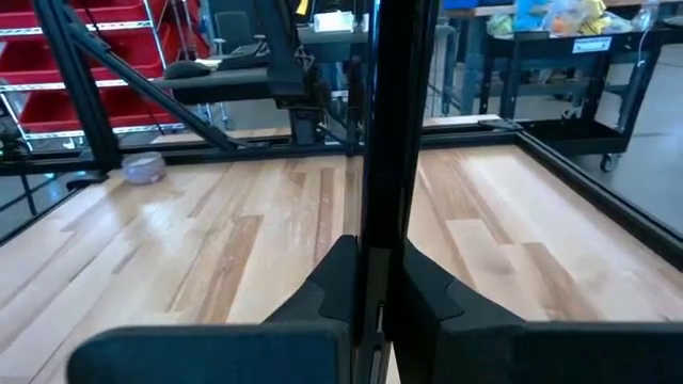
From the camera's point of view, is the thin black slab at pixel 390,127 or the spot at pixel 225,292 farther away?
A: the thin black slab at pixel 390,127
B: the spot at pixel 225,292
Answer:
B
